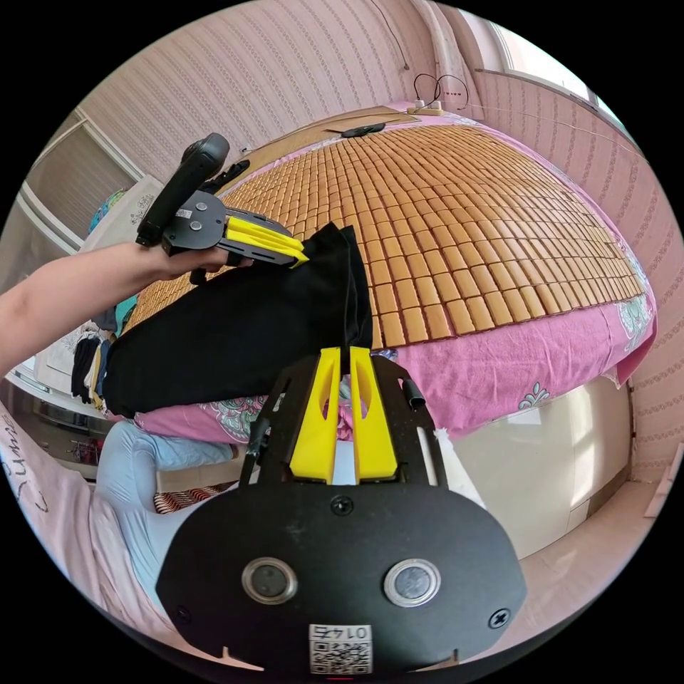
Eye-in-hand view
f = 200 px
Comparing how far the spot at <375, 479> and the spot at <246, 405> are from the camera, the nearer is the spot at <375, 479>.
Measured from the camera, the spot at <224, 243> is 16.3 centimetres away.
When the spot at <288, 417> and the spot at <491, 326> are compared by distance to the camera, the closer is the spot at <288, 417>.
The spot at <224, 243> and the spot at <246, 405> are 21.2 centimetres apart.
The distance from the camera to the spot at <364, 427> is 7.2 centimetres.
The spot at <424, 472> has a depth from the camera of 5.6 centimetres.
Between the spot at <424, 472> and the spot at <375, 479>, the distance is 1.6 centimetres.
